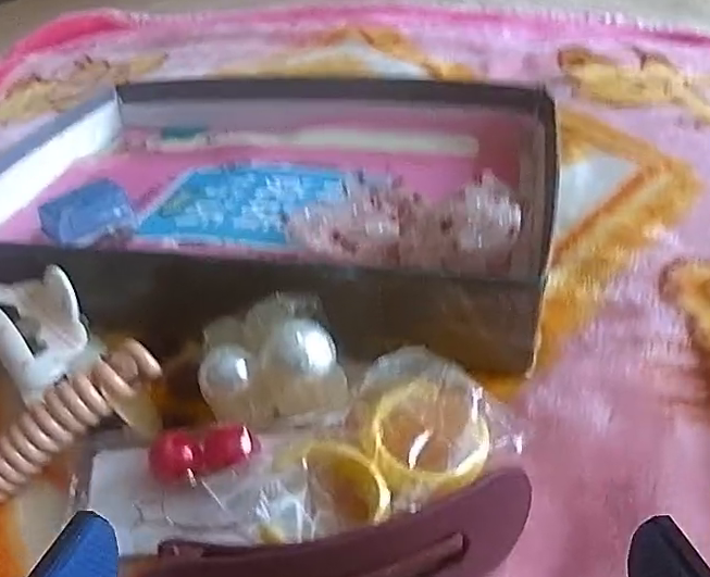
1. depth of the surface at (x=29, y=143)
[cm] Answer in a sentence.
Looking through the camera, the surface at (x=29, y=143) is about 37.1 centimeters away.
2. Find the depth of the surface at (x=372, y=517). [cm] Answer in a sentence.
From where the picture was taken, the surface at (x=372, y=517) is about 17.0 centimeters away.
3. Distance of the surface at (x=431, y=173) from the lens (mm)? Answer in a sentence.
In this image, the depth of the surface at (x=431, y=173) is roughly 362 millimeters.
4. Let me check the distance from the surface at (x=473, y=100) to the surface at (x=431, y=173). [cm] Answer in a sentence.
The Euclidean distance from the surface at (x=473, y=100) to the surface at (x=431, y=173) measures 6.9 centimeters.
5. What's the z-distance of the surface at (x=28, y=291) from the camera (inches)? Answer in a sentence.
The camera sees the surface at (x=28, y=291) at a depth of 9.5 inches.
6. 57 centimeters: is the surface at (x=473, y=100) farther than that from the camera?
Nope.
